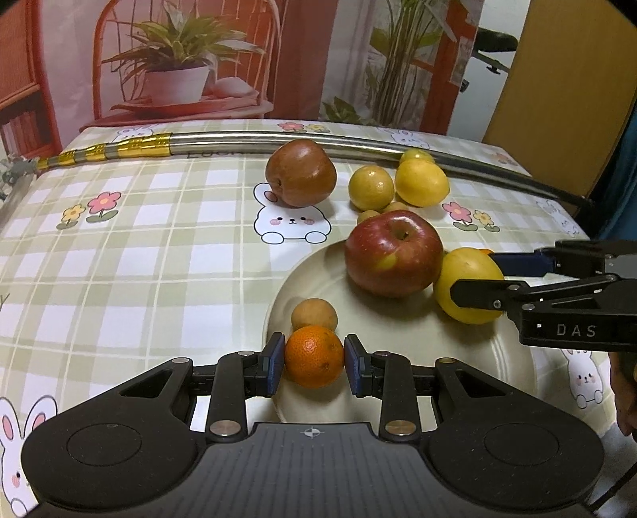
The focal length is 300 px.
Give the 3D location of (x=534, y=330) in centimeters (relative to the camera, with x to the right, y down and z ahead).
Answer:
(10.6, 2.9, 11.1)

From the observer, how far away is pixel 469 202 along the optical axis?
0.357 m

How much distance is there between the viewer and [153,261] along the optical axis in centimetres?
22.2

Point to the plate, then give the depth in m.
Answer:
(513, 358), 0.189 m

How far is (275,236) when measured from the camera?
261mm

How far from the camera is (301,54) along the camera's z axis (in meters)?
0.528

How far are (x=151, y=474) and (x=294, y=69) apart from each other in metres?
0.706

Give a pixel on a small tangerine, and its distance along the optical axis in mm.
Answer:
(314, 355), 142 mm

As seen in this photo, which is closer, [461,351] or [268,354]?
[268,354]

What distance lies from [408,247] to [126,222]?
0.828ft

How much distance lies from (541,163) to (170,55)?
868mm

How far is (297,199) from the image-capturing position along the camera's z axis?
0.268m

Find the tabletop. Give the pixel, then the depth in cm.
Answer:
(139, 255), 22.4 cm

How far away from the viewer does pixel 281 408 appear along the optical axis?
14.2 centimetres

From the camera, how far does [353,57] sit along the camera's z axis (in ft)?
1.813

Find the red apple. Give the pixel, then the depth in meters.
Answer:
(393, 253), 0.181 meters

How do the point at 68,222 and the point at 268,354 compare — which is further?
the point at 68,222

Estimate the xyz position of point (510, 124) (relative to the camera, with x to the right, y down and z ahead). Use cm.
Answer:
(47.9, -35.2, 54.4)

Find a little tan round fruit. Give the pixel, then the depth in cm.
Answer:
[314,314], 17.3 cm

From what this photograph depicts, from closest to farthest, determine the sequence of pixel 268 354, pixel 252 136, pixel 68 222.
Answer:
pixel 268 354, pixel 68 222, pixel 252 136

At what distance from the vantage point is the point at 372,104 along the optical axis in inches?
25.89

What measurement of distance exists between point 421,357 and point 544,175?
0.655 m
